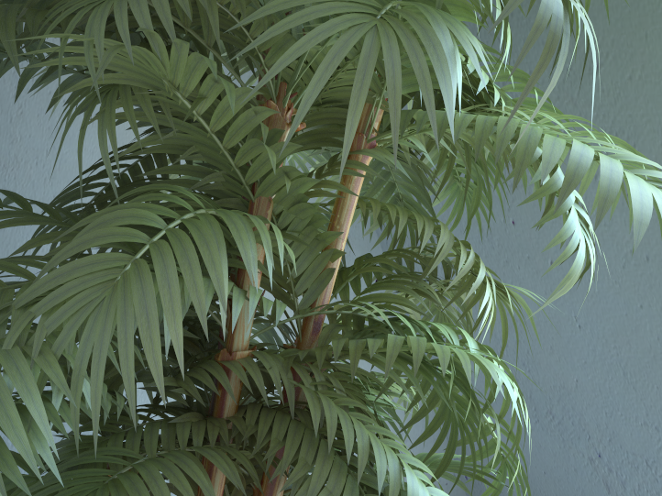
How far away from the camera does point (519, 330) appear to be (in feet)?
6.73

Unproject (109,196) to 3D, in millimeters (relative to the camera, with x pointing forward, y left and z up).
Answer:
(960, 255, 59)

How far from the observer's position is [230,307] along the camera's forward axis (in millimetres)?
914

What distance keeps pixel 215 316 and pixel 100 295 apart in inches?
9.4

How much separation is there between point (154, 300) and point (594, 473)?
1769 millimetres

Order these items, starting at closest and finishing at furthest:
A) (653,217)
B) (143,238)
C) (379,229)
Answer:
(143,238), (653,217), (379,229)

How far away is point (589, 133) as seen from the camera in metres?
1.02

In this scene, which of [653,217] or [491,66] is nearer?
[491,66]

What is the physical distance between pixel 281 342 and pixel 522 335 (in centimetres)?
102

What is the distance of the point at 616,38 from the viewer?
1461 mm

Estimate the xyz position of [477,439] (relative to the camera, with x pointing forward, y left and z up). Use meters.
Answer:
(0.90, -0.16, -0.22)

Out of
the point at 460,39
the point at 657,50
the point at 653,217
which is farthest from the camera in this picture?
the point at 653,217

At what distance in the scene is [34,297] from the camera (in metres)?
0.62

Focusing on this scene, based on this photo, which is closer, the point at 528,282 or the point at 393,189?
the point at 393,189

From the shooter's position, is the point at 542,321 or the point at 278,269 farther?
the point at 542,321

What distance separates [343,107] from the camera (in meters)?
1.01

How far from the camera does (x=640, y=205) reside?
55 cm

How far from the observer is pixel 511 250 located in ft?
6.36

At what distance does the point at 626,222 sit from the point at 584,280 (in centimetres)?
21

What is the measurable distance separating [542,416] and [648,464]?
1.05ft

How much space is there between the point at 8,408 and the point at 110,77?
299mm

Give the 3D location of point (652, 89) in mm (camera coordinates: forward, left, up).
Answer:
(1448, -579, 286)

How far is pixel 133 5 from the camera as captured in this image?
2.04 ft
